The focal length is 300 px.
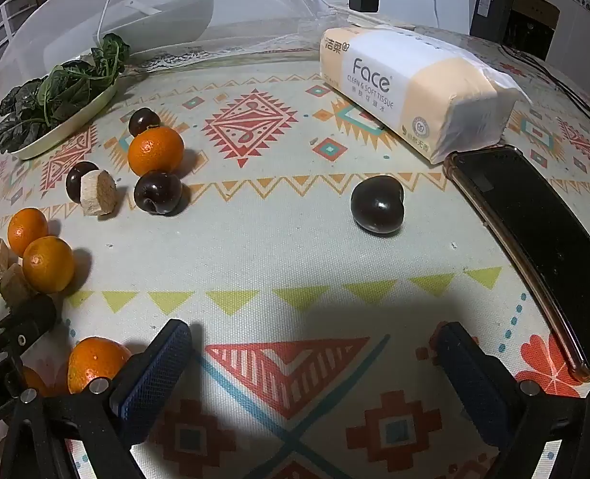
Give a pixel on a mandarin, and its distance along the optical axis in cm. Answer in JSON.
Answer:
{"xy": [95, 363], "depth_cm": 8.3}

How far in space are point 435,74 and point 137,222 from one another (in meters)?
0.197

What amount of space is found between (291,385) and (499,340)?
0.315ft

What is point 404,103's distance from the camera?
0.526 ft

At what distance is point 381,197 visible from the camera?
0.130 meters

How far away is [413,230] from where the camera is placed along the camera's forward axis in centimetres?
14.5

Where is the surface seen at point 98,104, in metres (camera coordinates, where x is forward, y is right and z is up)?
(0.248, -0.221, 0.148)

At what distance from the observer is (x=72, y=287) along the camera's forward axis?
0.438 feet

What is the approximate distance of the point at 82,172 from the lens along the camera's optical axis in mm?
158

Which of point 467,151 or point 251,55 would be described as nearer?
point 467,151

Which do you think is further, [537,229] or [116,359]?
[537,229]

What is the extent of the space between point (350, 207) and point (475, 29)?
5.169 feet

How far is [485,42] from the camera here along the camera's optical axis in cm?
42.4

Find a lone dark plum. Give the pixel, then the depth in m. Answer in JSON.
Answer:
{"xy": [376, 205], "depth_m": 0.131}

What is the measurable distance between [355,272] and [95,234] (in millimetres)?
156

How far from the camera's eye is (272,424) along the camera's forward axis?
96 mm

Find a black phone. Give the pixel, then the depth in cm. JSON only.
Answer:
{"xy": [539, 257], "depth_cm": 11.5}

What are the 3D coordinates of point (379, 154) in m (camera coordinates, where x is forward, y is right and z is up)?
(0.183, 0.055, 0.056)

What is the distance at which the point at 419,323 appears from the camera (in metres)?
0.116

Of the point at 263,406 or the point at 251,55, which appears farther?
the point at 251,55

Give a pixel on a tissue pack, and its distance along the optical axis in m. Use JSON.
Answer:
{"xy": [415, 89], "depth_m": 0.148}
